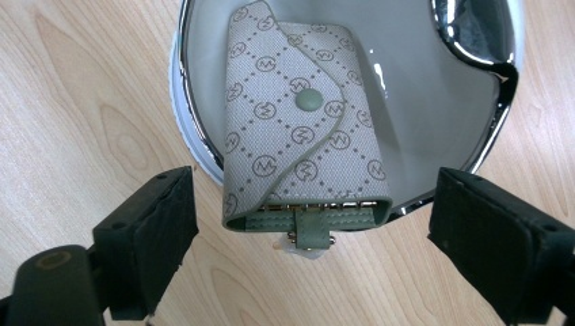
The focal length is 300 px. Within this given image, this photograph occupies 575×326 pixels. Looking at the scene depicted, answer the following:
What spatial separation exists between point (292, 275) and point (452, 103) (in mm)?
157

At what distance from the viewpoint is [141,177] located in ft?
0.610

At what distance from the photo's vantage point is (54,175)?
0.576 feet

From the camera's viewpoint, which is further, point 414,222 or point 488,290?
point 414,222

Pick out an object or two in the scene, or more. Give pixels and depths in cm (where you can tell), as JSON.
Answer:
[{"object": "chrome-rimmed white dish", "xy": [183, 102]}, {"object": "beige patterned key case", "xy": [299, 114], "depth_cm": 11.2}]

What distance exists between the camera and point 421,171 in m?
0.129

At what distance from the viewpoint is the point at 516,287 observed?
0.065 metres

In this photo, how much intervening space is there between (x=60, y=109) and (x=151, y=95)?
5.1cm

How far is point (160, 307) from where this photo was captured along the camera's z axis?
20.0cm

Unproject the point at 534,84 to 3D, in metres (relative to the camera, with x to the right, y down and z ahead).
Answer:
(0.202, -0.063, 0.238)

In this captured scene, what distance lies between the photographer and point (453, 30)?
8.8 cm

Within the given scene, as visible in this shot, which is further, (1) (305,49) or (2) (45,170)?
(2) (45,170)

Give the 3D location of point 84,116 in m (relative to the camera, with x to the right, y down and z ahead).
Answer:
(-0.121, -0.028, 0.175)

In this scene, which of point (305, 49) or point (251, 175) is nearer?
point (251, 175)

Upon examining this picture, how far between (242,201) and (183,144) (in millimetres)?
107

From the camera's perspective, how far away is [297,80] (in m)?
0.119

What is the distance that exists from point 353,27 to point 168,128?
123 millimetres

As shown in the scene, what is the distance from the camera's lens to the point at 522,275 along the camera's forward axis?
63 mm
